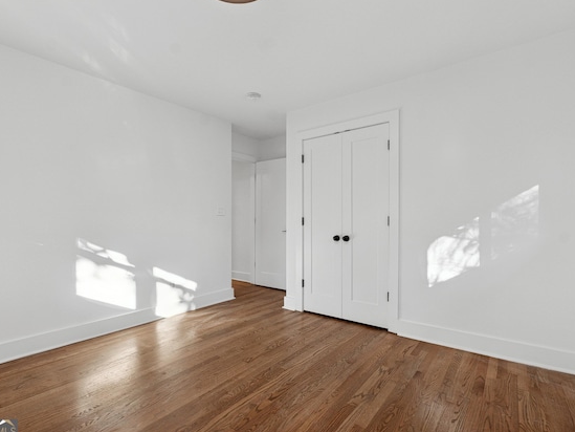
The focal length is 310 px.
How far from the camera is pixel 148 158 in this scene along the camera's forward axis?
3585mm

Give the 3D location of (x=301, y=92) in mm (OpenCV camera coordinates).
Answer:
(155, -1406, 3507)

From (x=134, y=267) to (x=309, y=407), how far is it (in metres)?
2.49

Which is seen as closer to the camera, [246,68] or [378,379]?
[378,379]

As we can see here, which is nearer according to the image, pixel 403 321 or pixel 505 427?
pixel 505 427

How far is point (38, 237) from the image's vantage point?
8.94 feet

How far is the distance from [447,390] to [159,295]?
3.09 m

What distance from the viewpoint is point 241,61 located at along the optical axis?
2806 mm

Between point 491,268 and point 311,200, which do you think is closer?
point 491,268

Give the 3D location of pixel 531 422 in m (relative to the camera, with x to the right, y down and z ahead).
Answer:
(1.42, 1.20, 1.78)

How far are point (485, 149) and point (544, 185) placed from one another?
521 millimetres

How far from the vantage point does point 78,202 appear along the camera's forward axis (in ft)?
9.80

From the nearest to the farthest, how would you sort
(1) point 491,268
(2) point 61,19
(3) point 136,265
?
(2) point 61,19 < (1) point 491,268 < (3) point 136,265

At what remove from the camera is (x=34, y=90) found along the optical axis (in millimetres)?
2719

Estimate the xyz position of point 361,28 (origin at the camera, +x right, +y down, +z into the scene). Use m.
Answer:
(0.57, -1.42, 2.34)

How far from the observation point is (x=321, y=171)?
3787mm

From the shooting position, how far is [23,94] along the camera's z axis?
2660 millimetres

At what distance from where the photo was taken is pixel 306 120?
3.93m

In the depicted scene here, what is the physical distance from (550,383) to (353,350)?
1.41m

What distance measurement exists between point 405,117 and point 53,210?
11.6 ft

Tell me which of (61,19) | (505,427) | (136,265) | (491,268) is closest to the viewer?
(505,427)

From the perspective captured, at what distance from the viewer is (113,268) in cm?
325

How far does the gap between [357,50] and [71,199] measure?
9.79 ft
